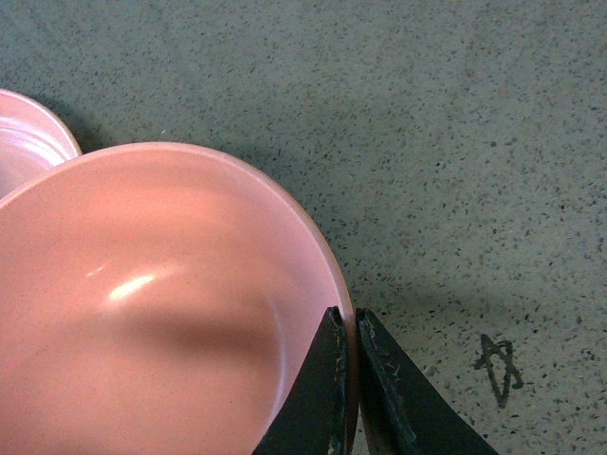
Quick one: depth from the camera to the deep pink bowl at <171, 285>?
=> Roughly 15.2 centimeters.
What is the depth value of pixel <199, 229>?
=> It's roughly 14.5 centimeters from the lens.
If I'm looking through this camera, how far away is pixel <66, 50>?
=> It's about 26.4 centimeters away.
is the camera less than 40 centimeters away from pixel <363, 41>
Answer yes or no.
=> Yes.
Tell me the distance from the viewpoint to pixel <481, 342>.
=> Close to 16.8 centimeters.
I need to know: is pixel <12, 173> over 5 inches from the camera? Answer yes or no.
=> Yes.
